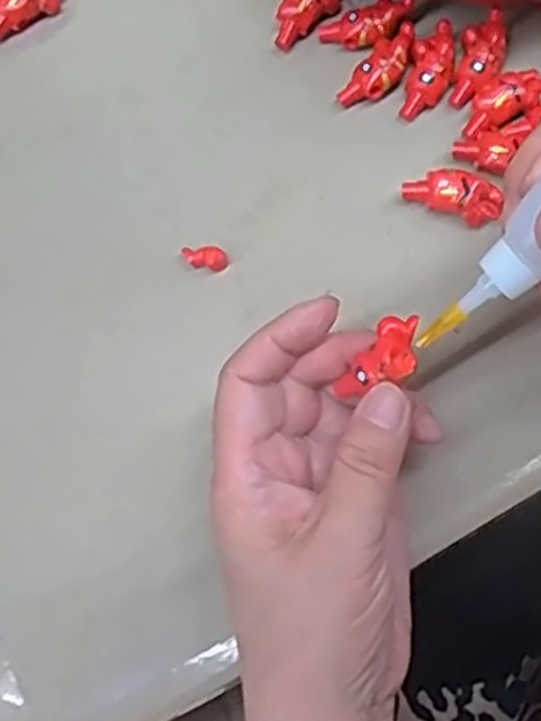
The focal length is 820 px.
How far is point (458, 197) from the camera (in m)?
0.319
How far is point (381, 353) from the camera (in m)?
0.258
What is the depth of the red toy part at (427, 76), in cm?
34.3
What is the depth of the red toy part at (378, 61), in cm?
34.5
